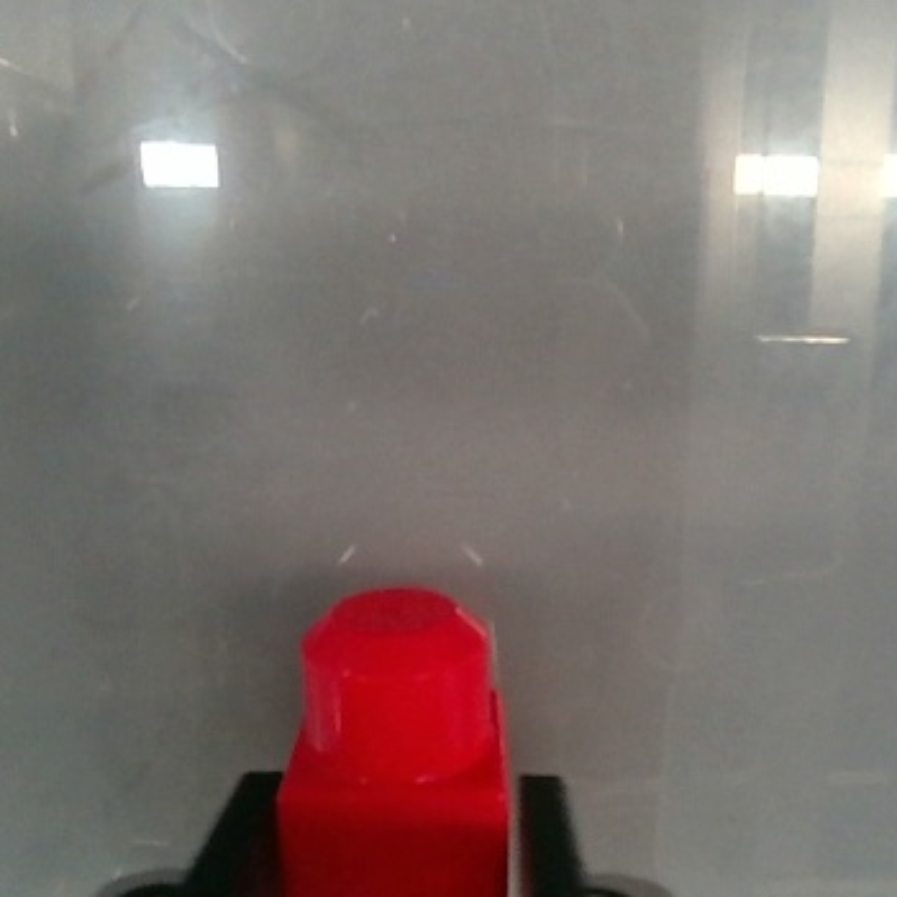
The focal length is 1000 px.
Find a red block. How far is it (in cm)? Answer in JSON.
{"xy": [395, 854], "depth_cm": 12.9}
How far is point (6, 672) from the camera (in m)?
0.163
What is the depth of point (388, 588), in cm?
14.7
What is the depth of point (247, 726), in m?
0.163
